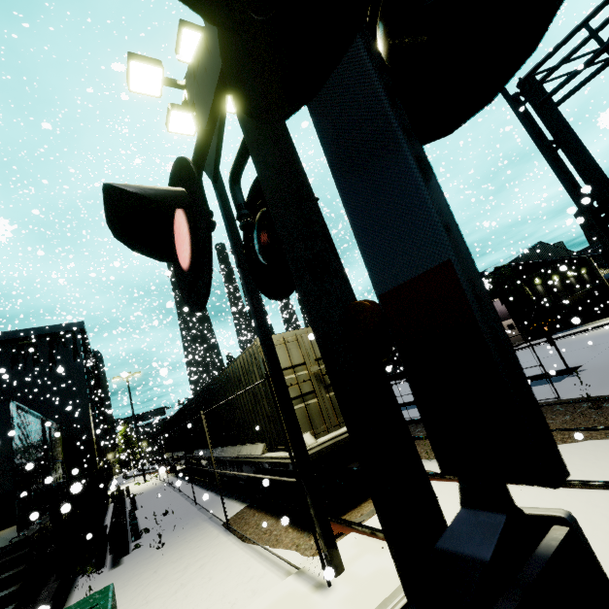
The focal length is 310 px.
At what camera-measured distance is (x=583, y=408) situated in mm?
7532

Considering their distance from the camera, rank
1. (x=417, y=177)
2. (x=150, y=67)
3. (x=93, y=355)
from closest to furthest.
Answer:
(x=417, y=177), (x=150, y=67), (x=93, y=355)

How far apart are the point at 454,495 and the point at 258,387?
183 inches

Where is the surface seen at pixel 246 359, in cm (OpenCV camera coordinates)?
(-159, 150, 843)

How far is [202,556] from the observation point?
7262mm

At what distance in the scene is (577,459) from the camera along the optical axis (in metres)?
5.34

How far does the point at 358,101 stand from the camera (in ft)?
2.65

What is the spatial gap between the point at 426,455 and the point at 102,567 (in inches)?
359

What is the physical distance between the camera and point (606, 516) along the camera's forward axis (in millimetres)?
3763

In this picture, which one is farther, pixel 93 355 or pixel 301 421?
pixel 93 355

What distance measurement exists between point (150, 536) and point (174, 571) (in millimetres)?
4479

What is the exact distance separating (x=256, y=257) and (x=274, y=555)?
628 centimetres

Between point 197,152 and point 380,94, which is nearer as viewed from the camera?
point 380,94

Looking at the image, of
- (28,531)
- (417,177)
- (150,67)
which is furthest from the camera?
(28,531)

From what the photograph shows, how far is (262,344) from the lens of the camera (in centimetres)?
541

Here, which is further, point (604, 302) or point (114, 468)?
point (114, 468)

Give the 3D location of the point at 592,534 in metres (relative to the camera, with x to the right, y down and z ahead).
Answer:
(3.27, 2.62, 3.56)

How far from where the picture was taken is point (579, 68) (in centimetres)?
473

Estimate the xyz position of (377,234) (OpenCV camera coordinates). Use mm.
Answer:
(191, -184, 818)

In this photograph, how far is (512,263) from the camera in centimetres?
3140

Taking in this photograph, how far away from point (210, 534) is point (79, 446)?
84.0 ft

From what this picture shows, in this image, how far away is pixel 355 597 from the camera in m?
3.88

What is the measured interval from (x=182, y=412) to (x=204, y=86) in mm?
19517
